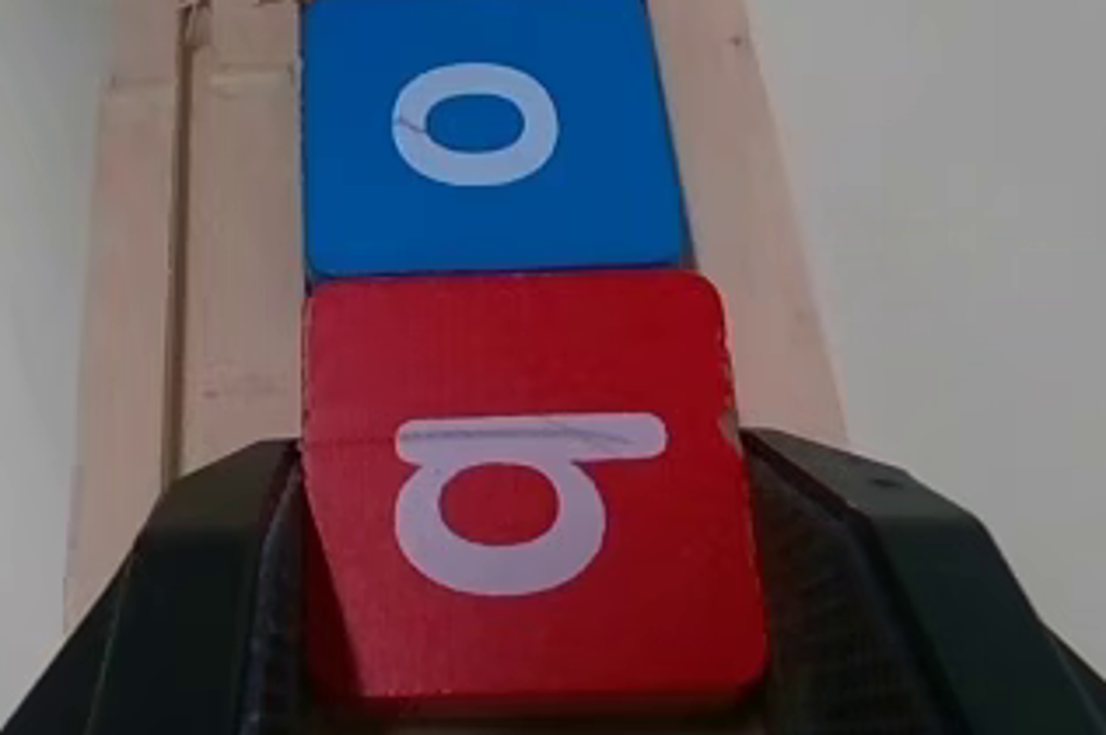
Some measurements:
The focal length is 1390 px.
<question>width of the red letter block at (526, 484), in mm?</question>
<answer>29 mm</answer>
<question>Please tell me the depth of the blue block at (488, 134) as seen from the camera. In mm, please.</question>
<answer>116 mm</answer>
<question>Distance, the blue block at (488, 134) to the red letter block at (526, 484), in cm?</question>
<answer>3.5 cm</answer>
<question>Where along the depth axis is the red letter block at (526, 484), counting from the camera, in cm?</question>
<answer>9.5 cm</answer>
